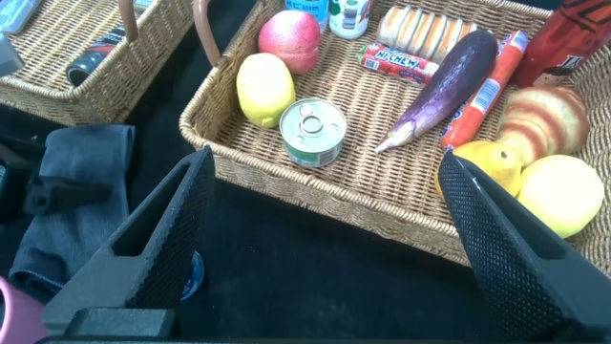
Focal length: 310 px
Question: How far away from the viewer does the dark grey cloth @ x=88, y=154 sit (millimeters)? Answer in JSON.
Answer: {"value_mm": 310}

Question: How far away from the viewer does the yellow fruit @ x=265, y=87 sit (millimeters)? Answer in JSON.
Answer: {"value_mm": 315}

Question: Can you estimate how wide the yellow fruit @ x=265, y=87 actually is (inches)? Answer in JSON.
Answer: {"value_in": 2.3}

